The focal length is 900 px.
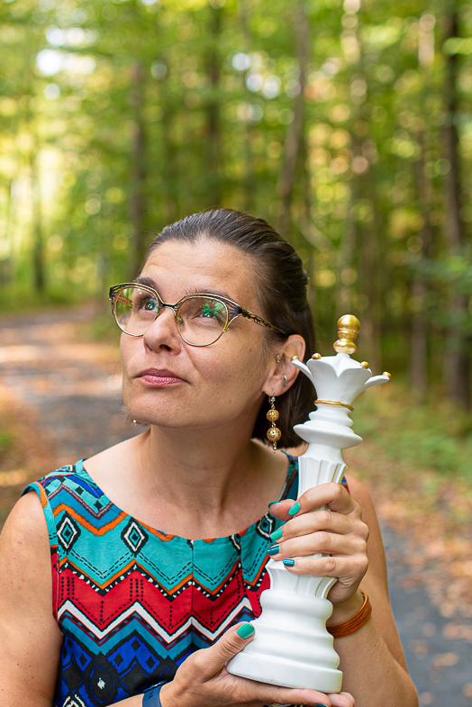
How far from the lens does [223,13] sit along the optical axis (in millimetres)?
20351

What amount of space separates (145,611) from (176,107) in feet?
69.8

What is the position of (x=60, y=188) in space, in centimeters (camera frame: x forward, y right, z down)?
(3669, -705, -645)

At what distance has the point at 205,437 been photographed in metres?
1.60

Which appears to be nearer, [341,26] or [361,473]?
[361,473]

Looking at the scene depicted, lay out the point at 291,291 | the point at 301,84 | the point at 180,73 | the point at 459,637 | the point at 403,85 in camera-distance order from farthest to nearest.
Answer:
1. the point at 180,73
2. the point at 403,85
3. the point at 301,84
4. the point at 459,637
5. the point at 291,291

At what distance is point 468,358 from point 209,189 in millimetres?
7220

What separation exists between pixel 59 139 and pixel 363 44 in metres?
12.1

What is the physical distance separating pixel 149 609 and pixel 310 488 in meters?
0.38

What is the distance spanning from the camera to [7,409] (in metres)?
15.3

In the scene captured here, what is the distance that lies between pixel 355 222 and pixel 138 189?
5177mm

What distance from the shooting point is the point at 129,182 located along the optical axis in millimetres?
22570

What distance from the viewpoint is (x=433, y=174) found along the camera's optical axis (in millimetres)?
21091

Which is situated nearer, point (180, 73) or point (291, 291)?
point (291, 291)

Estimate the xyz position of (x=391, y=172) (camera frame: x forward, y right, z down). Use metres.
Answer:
(20.81, 3.29, -3.80)

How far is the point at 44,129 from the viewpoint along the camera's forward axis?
3876 cm

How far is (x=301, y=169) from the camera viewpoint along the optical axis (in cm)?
1937

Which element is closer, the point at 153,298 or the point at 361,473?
the point at 153,298

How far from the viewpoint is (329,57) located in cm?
1945

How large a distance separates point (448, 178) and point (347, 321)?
14696 millimetres

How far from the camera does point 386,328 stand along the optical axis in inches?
993

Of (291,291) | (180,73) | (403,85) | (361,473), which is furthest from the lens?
(180,73)

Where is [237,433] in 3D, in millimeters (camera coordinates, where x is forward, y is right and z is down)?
(1670, 1, 151)
